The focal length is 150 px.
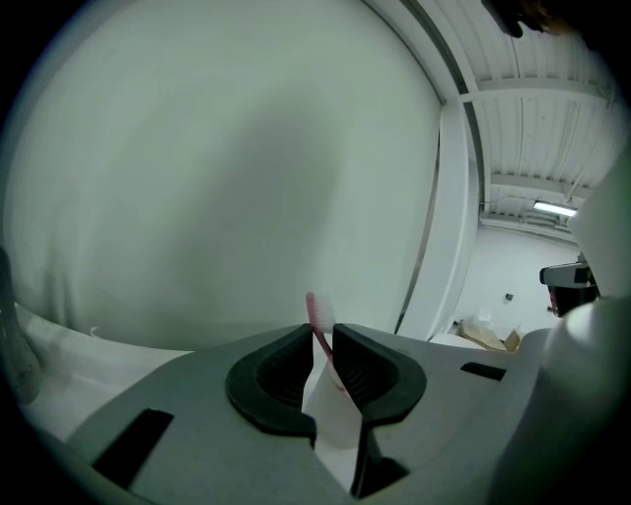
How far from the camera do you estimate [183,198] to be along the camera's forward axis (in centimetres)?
17.5

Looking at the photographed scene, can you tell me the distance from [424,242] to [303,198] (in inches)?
32.29

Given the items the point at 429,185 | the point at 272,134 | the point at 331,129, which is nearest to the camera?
the point at 272,134

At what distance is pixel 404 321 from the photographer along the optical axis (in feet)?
2.84

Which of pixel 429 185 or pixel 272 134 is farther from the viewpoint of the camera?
pixel 429 185

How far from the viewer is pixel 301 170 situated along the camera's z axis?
0.28 m

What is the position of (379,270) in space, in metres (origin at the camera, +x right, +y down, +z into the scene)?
(0.224, 0.067, 0.515)

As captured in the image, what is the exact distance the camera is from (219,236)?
218mm

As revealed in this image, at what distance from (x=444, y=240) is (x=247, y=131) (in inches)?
43.13

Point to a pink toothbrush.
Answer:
(315, 315)

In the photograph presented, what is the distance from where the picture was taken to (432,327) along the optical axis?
2.459 feet

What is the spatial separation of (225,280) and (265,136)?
270 mm

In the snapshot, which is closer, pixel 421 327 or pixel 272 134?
pixel 272 134

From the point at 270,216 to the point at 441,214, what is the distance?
3.489 ft

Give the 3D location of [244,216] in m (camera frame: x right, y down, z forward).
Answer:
(-0.125, -0.061, 0.237)

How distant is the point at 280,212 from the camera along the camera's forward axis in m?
0.27

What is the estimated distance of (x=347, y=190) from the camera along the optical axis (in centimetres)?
35.9

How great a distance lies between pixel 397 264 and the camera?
0.59 m
